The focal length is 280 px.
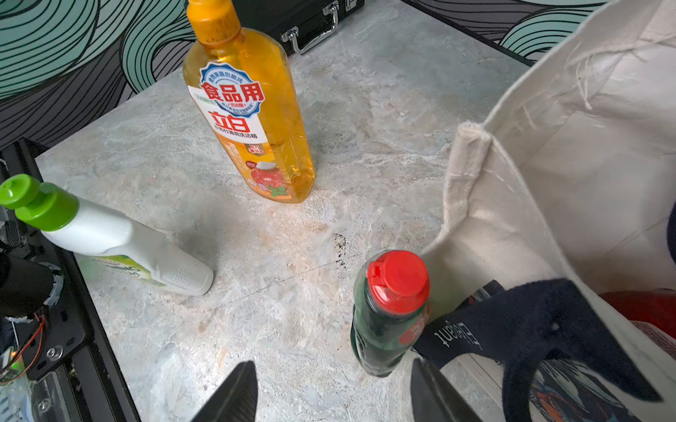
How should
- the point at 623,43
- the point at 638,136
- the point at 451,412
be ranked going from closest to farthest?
the point at 451,412
the point at 623,43
the point at 638,136

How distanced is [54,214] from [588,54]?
34.5cm

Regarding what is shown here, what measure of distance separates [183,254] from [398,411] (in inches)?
10.75

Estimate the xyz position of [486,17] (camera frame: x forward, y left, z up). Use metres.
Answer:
(0.514, -0.265, 0.323)

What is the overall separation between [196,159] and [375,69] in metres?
0.339

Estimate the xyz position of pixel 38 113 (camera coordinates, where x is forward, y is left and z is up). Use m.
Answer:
(0.479, 0.537, 0.163)

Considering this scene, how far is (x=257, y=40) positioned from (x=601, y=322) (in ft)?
0.871

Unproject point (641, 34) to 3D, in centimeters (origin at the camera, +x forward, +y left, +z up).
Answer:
(15.6, -16.2, 8.8)

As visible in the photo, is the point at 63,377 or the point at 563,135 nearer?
the point at 563,135

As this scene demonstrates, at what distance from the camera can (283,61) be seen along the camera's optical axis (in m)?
0.248

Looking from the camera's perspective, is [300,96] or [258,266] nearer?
[258,266]

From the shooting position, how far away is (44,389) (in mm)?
293

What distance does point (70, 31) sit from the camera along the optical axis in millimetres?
449

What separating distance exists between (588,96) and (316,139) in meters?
0.322

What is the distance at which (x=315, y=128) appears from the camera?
44.9 centimetres

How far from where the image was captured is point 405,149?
42.3 centimetres

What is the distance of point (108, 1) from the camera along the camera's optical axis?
1.508 feet

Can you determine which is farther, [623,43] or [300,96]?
[300,96]

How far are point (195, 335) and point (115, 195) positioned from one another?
0.837 feet

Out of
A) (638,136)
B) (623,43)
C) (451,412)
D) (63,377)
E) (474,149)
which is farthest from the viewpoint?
(63,377)

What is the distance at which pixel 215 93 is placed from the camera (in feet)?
0.752

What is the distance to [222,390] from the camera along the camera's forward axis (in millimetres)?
80

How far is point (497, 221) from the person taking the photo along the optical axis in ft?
0.500
